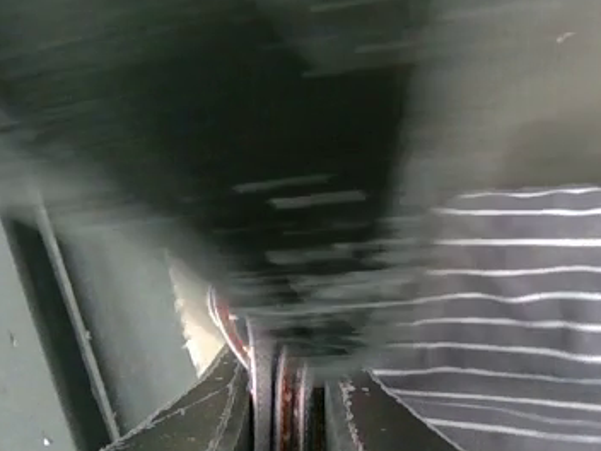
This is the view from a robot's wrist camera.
**What depth does the camera see the point at (506, 306) at (mm)?**
roughly 149 mm

**What depth does the camera see the point at (28, 282) at (mm)?**
roughly 187 mm

**What depth does the camera see the point at (89, 374) at (mm)?**
roughly 190 mm

**What depth does the camera see the point at (495, 357) at (mm)?**
roughly 148 mm

**What depth does the camera see the point at (598, 450) at (mm)?**
roughly 137 mm

